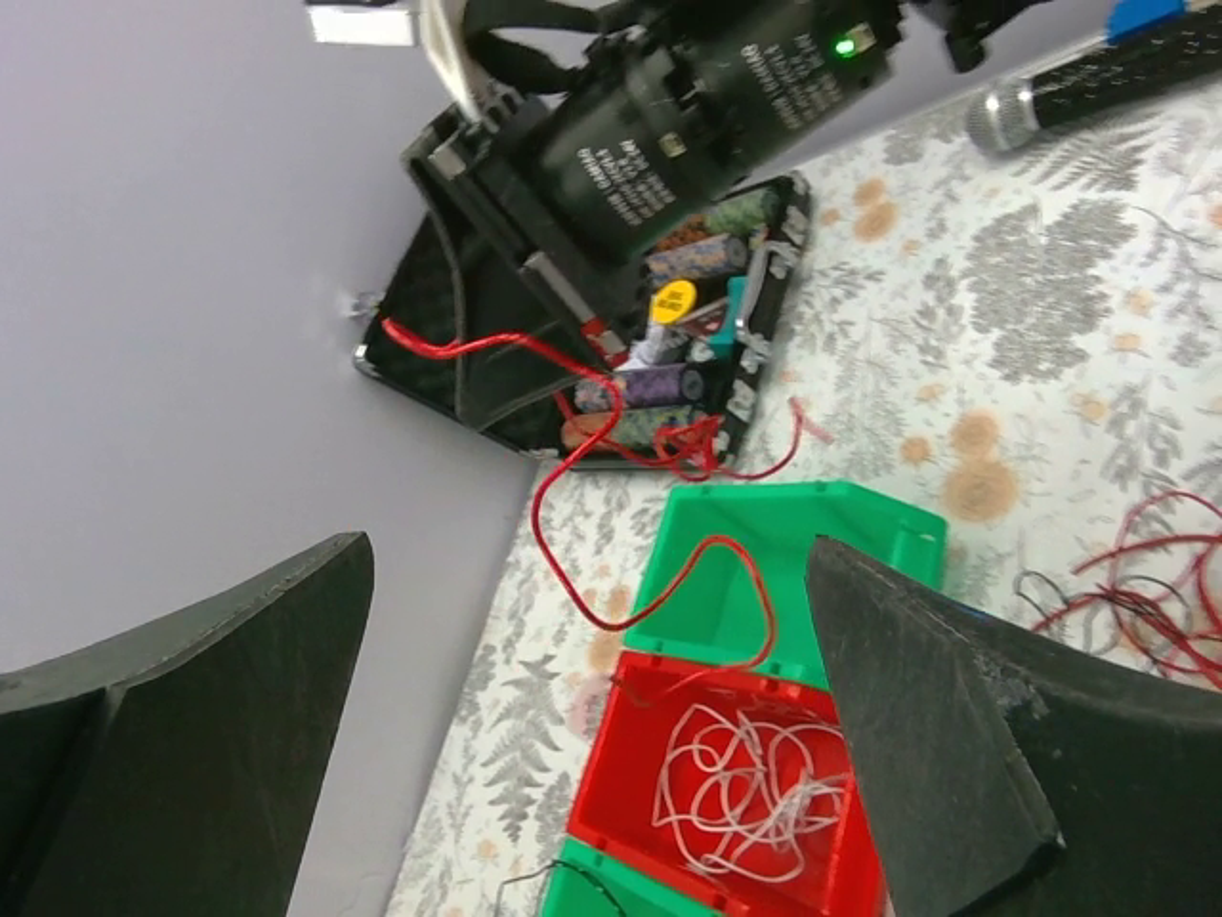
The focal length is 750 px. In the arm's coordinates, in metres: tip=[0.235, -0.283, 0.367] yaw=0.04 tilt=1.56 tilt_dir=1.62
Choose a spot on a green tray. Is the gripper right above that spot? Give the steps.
Green tray: pixel (711, 621)
Going straight down, the gripper lands at: (1088, 852)
Offset right in the image ~ -0.187 m
Offset up in the image ~ 0.179 m
Image right, in the arm's axes = (cos(yaw), sin(yaw)) = (cos(0.04), sin(0.04)) = (0.999, 0.040)
Image up, in the arm's axes = (-sin(yaw), cos(yaw)) = (-0.040, 0.999)
Move = offset right * image right + offset up * image up = -0.187 * (0.999, 0.040) + 0.179 * (-0.040, 0.999) = (-0.194, 0.171) m
Goal = tip + move = (0.235, -0.283) + (-0.194, 0.171) = (0.041, -0.112) m
Distance to move = sqrt((-0.194)**2 + 0.171**2) = 0.259 m
Lined up (within 0.02 m)? 0.259 >= 0.02, so no
